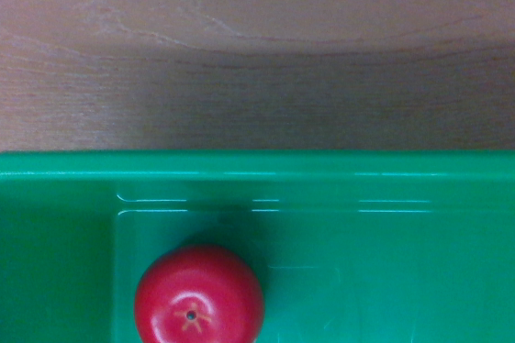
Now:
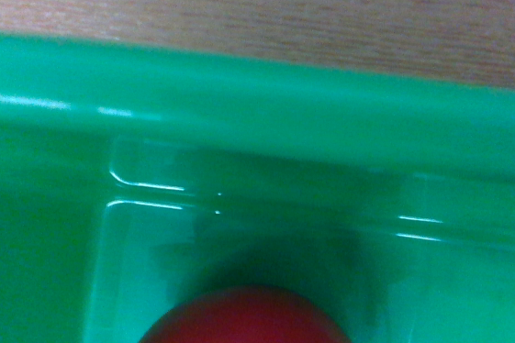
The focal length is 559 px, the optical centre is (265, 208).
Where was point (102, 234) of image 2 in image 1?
[118, 231]
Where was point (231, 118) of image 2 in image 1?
[155, 169]
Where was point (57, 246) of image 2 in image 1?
[96, 238]
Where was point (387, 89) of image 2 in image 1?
[203, 154]
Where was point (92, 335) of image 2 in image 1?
[120, 287]
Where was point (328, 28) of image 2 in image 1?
[225, 103]
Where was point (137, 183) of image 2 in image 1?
[135, 200]
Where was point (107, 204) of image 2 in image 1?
[118, 213]
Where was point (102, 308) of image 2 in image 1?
[124, 272]
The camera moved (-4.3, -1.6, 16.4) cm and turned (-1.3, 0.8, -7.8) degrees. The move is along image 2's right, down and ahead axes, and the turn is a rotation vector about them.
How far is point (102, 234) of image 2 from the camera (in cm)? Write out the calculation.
Same point in image 1: (118, 231)
Lens distortion: small
Corrected for the turn = (118, 231) rotated by (1.3, -0.8, 7.8) degrees = (109, 198)
Shift in y = 198 - 234 = -36 px
Pixels from centre = 198 - 208 = -10 px
Depth = (focal length * move down - pixels from centre * move ahead) / shift = (559 * (-1.6) - (-10) * 16.4) / (-36) = (-894.4 - (-164)) / (-36) = -730.4 / (-36) = 20.3 cm
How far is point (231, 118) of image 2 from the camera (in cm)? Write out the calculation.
Same point in image 1: (155, 169)
Lens distortion: small
Corrected for the turn = (155, 169) rotated by (1.3, -0.8, 7.8) degrees = (154, 141)
Shift in x = 154 - 231 = -77 px
Pixels from centre = 154 - 265 = -111 px
Depth = (focal length * move right - pixels from centre * move ahead) / shift = (559 * (-4.3) - (-111) * 16.4) / (-77) = (-2403.7 - (-1820.4)) / (-77) = -583.3 / (-77) = 7.6 cm
